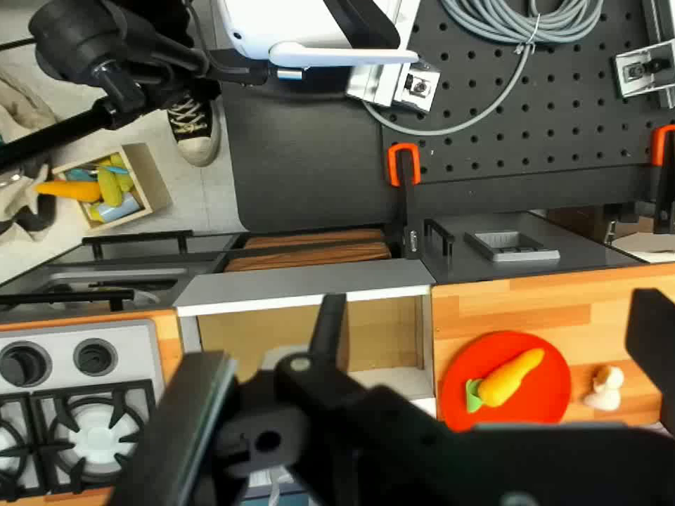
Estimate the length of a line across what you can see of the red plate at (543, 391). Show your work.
Real size ≈ 19.5 cm
Edge pixels: (438, 383), (570, 373)
Size in pixels = √((570 − 438)² + (383 − 373)²) = 132 px
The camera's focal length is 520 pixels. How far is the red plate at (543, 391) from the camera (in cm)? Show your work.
Distance from the camera = focal length × real size ÷ size in pixels = 520 × 19.5 ÷ 132 = 76.8 cm
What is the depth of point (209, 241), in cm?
116.0
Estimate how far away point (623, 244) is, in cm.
103.0
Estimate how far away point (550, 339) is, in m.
0.74
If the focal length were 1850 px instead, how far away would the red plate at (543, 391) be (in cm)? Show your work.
Distance from the camera = focal length × real size ÷ size in pixels = 1850 × 19.5 ÷ 132 = 273.3 cm
